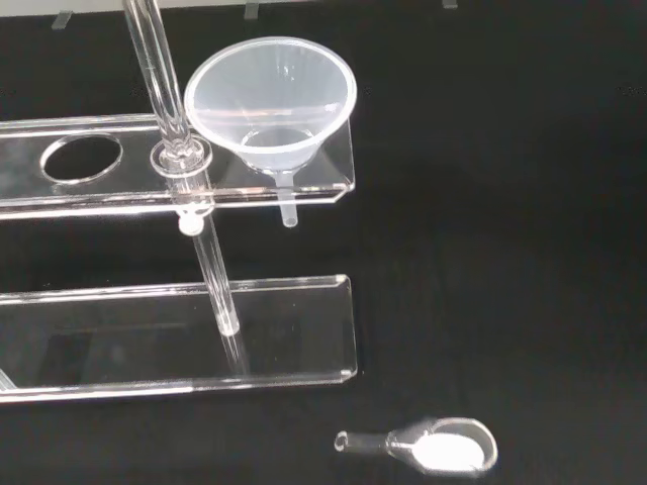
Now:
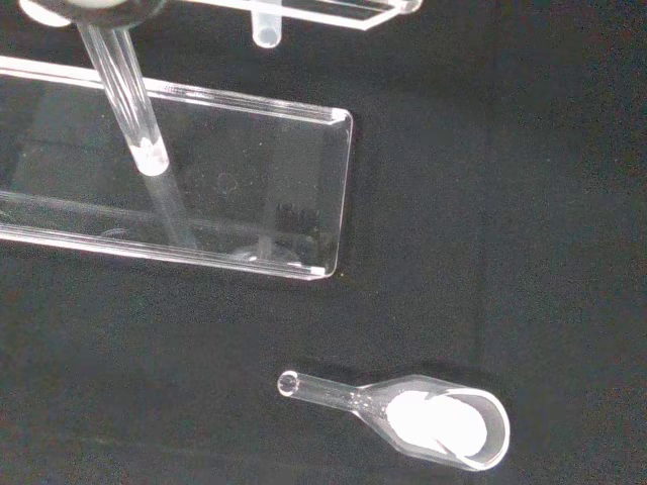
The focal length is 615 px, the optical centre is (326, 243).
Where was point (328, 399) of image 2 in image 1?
[369, 447]
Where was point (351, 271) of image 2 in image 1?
[369, 369]
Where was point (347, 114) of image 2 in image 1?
[345, 277]
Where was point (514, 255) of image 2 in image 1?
[473, 340]
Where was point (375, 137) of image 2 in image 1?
[366, 288]
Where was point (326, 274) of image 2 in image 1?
[351, 373]
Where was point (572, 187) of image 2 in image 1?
[501, 293]
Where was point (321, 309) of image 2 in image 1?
[354, 396]
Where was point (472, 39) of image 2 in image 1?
[415, 222]
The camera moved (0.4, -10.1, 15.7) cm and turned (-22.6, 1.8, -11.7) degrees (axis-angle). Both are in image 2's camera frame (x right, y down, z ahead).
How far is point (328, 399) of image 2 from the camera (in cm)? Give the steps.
In image 1: (369, 447)
Lens distortion: small
Without the rotation = (369, 447) rotated by (22.6, -1.8, 11.7) degrees = (332, 201)
Disparity in y = 201 - 399 = -198 px
Pixels from centre = 201 - 243 = -42 px
Depth = (focal length × move down - pixels from centre × move ahead) / disparity = (615 × (-10.1) - (-42) × 15.7) / (-198) = (-6211.5 - (-659.4)) / (-198) = -5552.1 / (-198) = 28.0 cm
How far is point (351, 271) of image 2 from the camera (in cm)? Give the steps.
In image 1: (369, 369)
Lens distortion: small
Without the rotation = (369, 369) rotated by (22.6, -1.8, 11.7) degrees = (348, 129)
Disparity in y = 129 - 271 = -142 px
Pixels from centre = 129 - 243 = -114 px
Depth = (focal length × move down - pixels from centre × move ahead) / disparity = (615 × (-10.1) - (-114) × 15.7) / (-142) = (-6211.5 - (-1789.8)) / (-142) = -4421.7 / (-142) = 31.1 cm
